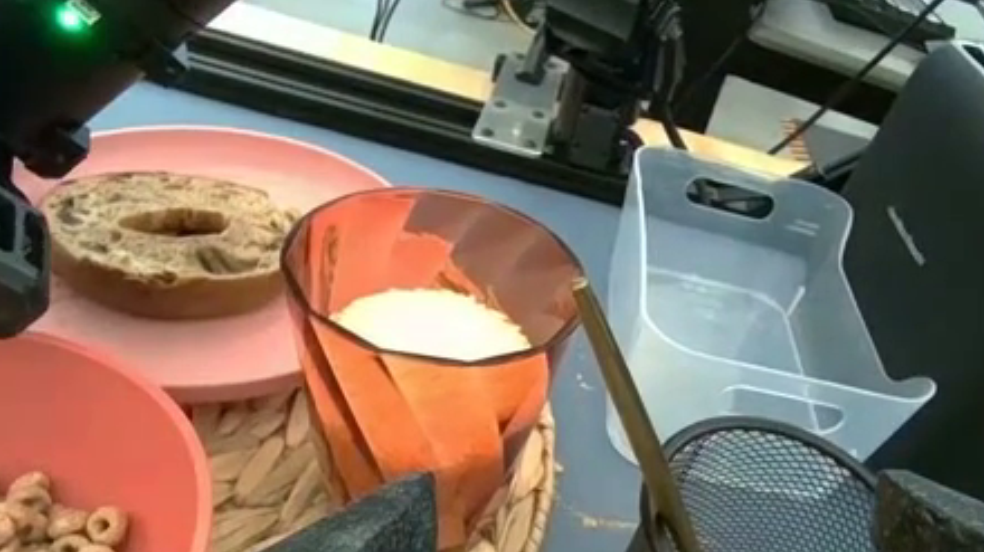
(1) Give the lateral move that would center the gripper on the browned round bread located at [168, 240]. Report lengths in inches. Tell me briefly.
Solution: About 7.8 inches to the left, I think.
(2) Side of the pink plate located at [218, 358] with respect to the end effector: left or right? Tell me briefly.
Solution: From what I can see, left.
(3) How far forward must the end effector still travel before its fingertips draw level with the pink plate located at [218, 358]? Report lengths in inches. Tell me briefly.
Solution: 7.5 inches along the approach axis.
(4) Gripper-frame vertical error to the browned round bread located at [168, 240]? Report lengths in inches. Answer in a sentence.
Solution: It's 0.3 inches up.
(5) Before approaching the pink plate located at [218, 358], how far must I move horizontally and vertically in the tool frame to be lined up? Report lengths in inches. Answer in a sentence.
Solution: You'd move 6.6 inches to the left and 1.5 inches down.
